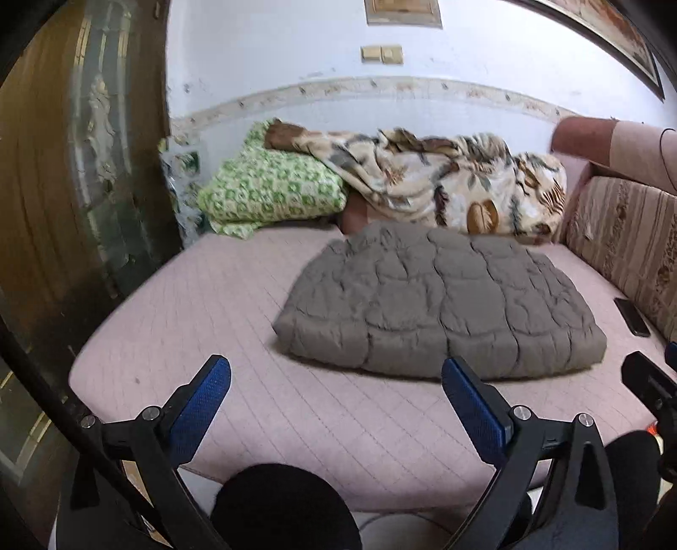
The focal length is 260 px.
Can you measure the grey-brown quilted garment @ (440, 305) to the pink quilted bed @ (190, 305)?
Answer:
That's roughly 49.5cm.
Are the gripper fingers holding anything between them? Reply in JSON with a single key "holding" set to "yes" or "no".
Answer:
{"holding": "no"}
Estimate depth: the grey-brown quilted garment @ (440, 305).
Answer:
I'd estimate 32.0cm.
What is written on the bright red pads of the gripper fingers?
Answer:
The pads on the gripper fingers are blue, not red, and no writing can be seen on them.
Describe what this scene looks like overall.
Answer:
This is an indoor room with a bed or wide couch covered in pale pink quilted fabric, set against a white wall with a patterned border. Bedding is piled toward the back, and a padded item lies in the middle. Two gripper fingers reach in from the bottom of the view.
Measure the spot at pixel (405, 306) to the spot at pixel (258, 408), straight line.
Answer:
I get 23.1cm.
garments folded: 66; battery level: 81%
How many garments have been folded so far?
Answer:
66 garments
